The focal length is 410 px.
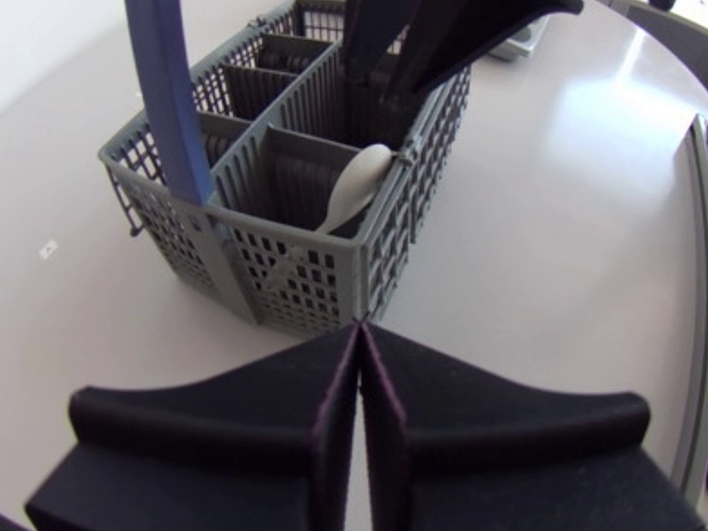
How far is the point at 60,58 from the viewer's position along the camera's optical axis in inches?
19.26

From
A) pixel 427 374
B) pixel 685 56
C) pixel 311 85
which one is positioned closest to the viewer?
pixel 427 374

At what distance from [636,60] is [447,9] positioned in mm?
620

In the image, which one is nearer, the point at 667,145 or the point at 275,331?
the point at 275,331

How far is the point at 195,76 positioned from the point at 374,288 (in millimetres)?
182

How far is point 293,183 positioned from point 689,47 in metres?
2.214

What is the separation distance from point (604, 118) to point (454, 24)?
382mm

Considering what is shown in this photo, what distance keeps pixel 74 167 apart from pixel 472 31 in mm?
405

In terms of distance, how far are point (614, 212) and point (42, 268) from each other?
1.648 feet

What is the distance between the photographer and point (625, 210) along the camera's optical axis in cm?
30.9

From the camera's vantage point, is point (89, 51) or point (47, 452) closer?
point (47, 452)

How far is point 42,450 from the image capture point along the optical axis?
0.199 metres

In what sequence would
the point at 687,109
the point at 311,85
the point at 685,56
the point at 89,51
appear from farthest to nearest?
the point at 685,56 > the point at 89,51 > the point at 687,109 > the point at 311,85

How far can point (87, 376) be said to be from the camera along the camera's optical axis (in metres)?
0.232

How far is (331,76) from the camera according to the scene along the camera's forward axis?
26.9 cm

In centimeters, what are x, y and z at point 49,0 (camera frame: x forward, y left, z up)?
(41.0, 49.1, 40.1)

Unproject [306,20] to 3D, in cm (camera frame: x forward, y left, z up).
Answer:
(30.1, 4.2, 20.6)

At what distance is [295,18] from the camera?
29.6 cm

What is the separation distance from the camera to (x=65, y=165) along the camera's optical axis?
350mm

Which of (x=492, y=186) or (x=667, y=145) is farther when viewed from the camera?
(x=667, y=145)

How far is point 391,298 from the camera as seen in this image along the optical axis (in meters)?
0.262

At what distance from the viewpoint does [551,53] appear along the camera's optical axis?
0.468 meters

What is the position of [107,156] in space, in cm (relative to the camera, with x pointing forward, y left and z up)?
(19.2, 13.7, 5.7)
